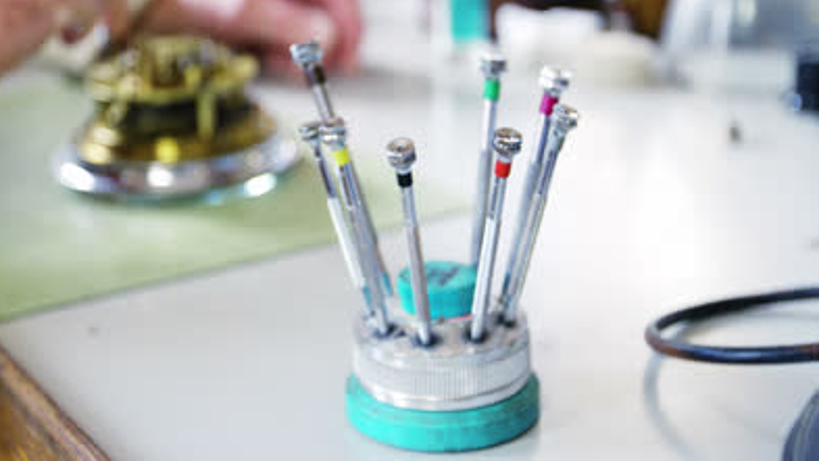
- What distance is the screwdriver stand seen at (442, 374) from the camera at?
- Roughly 54.3 centimetres
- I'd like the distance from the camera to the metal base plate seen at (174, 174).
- Roughly 77.1 centimetres
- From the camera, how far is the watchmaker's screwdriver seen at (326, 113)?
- Roughly 56.7 centimetres
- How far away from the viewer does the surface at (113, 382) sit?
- Roughly 60.0 centimetres
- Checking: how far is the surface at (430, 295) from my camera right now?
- Roughly 55.1 centimetres
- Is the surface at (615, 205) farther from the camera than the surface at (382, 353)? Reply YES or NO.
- YES
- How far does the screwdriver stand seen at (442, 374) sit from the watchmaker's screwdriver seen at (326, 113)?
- Roughly 9.4 centimetres
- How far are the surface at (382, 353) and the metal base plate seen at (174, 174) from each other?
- Roughly 24.4 centimetres
